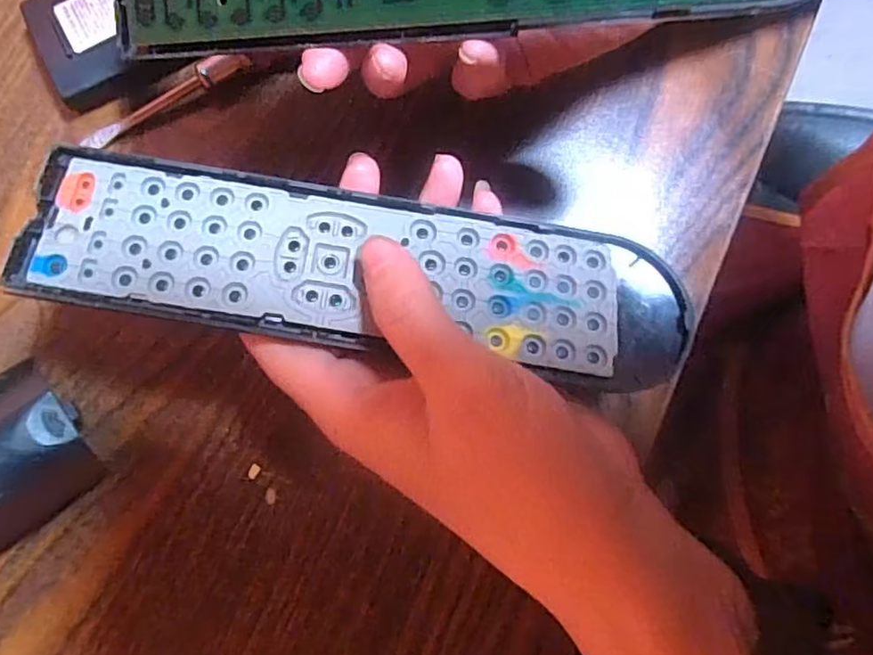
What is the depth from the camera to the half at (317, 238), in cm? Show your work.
Opposite edges: (36, 216), (692, 328)
True size parallel to the image plane ≈ 19.9 cm
Size in pixels = √((692 - 36)² + (328 - 216)²) = 665 px
Focal length ≈ 620 px
Depth = focal length · true size / size in pixels = 620 · 19.9 / 665 = 18.6 cm
